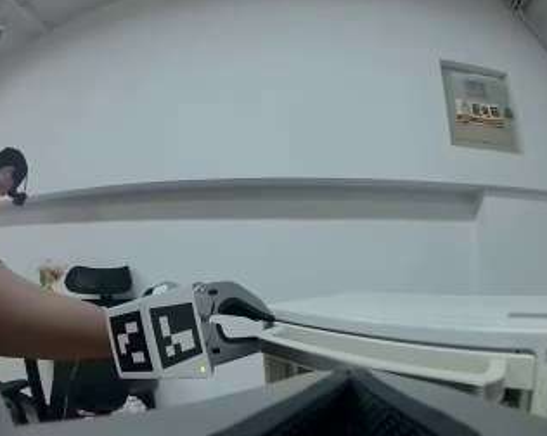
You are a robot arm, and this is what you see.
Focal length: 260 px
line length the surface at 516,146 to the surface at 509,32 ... 0.96 m
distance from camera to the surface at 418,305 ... 0.32 m
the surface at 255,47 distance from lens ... 1.39 m
